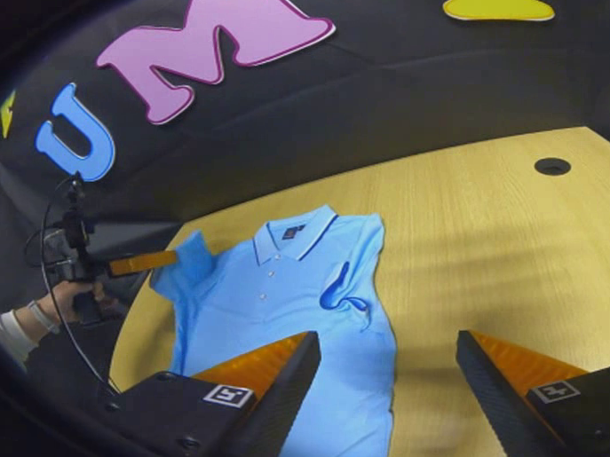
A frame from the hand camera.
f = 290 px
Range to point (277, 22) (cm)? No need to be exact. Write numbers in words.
Thirty-two centimetres
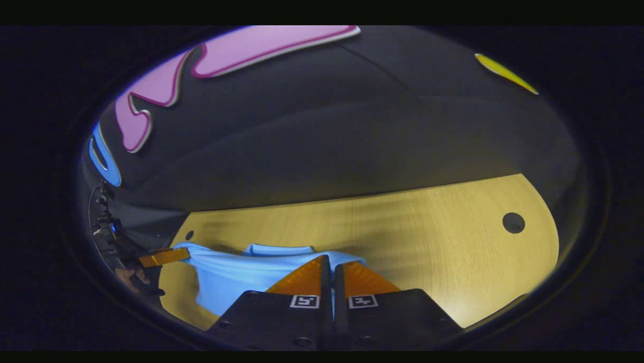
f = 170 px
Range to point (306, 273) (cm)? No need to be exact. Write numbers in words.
Eleven centimetres
